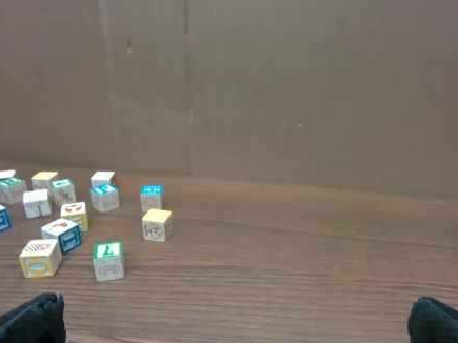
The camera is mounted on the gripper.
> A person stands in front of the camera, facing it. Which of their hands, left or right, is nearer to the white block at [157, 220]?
Right
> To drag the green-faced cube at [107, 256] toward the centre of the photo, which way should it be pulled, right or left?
Right
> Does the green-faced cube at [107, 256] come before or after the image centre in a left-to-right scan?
Before
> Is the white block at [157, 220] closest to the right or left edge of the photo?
Left
